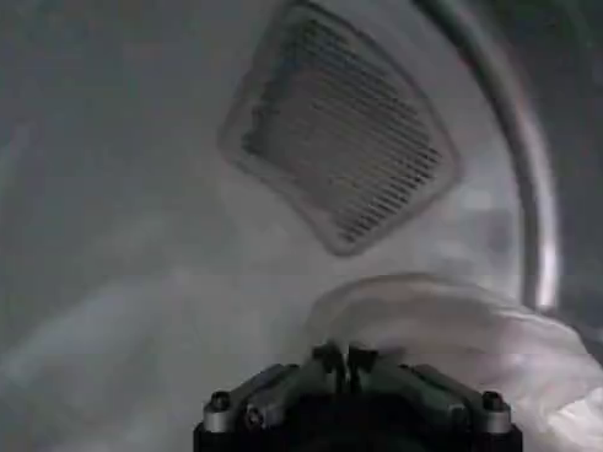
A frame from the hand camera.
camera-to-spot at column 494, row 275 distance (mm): 414
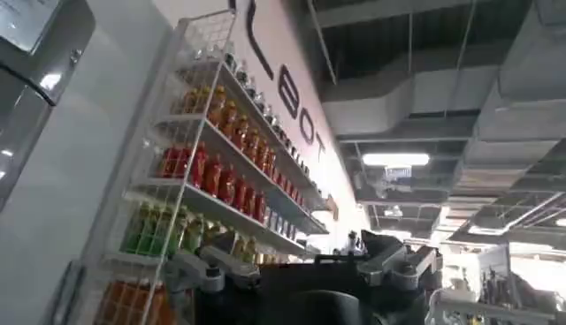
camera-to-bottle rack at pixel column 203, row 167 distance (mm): 1266
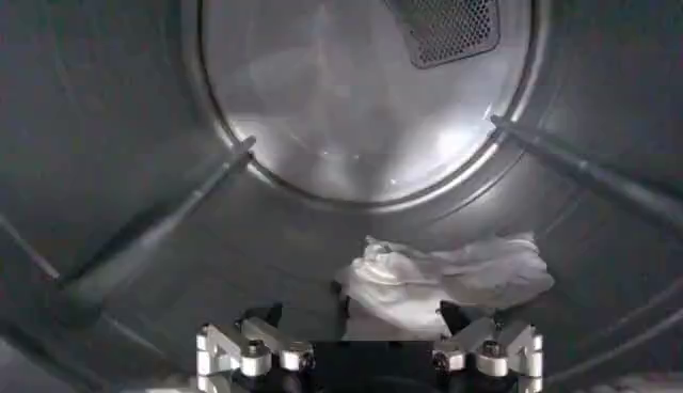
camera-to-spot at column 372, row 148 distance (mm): 707
